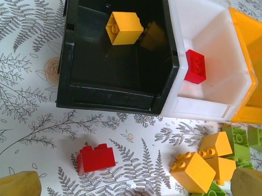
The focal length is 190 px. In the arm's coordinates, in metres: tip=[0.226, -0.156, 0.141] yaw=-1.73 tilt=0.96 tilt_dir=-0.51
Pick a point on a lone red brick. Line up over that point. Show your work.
Lone red brick: pixel (95, 158)
Going straight down, the gripper lands at: (81, 187)
Error right in the picture ~ 0.005 m
Error up in the picture ~ 0.025 m
Picture right, in the arm's axes = (cos(yaw), sin(yaw)) = (cos(-1.73), sin(-1.73)) = (-0.159, -0.987)
Picture up, in the arm's axes = (-sin(yaw), cos(yaw)) = (0.987, -0.159)
Move = error right * picture right + error up * picture up = 0.005 * (-0.159, -0.987) + 0.025 * (0.987, -0.159) = (0.024, -0.009) m
New position = tip + move = (0.226, -0.156) + (0.024, -0.009) = (0.250, -0.165) m
Distance to move = sqrt(0.024**2 + (-0.009)**2) = 0.026 m
Already lined up (within 0.02 m)? 0.026 >= 0.02, so no
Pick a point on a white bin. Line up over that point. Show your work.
White bin: pixel (209, 33)
Going straight down, the gripper lands at: (81, 187)
Error right in the picture ~ 0.183 m
Error up in the picture ~ 0.241 m
Picture right, in the arm's axes = (cos(yaw), sin(yaw)) = (cos(-1.73), sin(-1.73)) = (-0.159, -0.987)
Picture up, in the arm's axes = (-sin(yaw), cos(yaw)) = (0.987, -0.159)
Move = error right * picture right + error up * picture up = 0.183 * (-0.159, -0.987) + 0.241 * (0.987, -0.159) = (0.209, -0.219) m
New position = tip + move = (0.226, -0.156) + (0.209, -0.219) = (0.435, -0.375) m
Distance to move = sqrt(0.209**2 + (-0.219)**2) = 0.303 m
Already lined up (within 0.02 m)? 0.303 >= 0.02, so no
